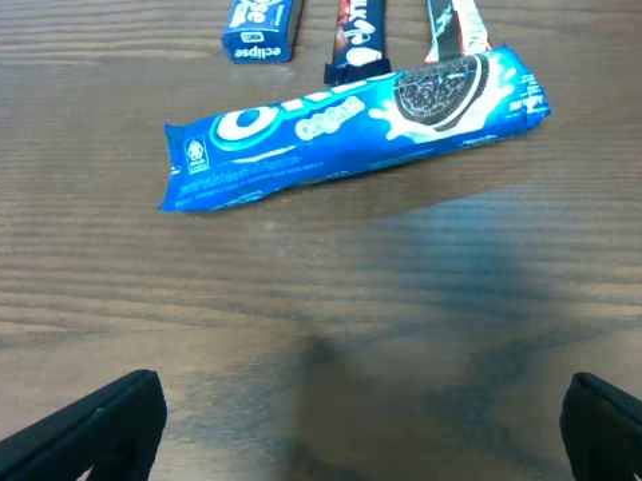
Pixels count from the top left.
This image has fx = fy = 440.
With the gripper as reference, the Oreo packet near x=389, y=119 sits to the right.
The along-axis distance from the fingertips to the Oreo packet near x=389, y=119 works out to 0.126 meters.
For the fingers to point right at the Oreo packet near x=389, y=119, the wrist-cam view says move up.
